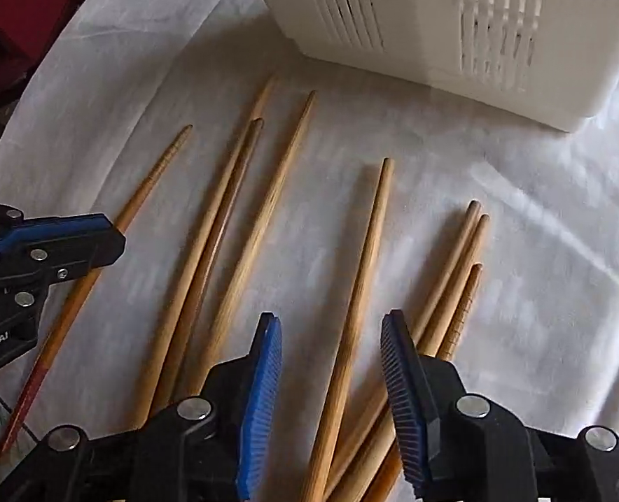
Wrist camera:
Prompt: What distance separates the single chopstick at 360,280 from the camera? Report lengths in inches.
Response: The single chopstick at 360,280 sits about 5.7 inches away.

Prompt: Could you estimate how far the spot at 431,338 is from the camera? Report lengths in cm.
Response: It's 13.5 centimeters away.

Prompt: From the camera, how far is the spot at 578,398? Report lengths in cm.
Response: It's about 11.8 centimeters away.

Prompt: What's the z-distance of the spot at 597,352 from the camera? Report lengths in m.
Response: Maybe 0.119 meters.

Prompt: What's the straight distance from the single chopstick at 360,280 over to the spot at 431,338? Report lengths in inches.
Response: Approximately 1.2 inches.

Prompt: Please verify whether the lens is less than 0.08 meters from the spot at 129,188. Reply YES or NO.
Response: NO

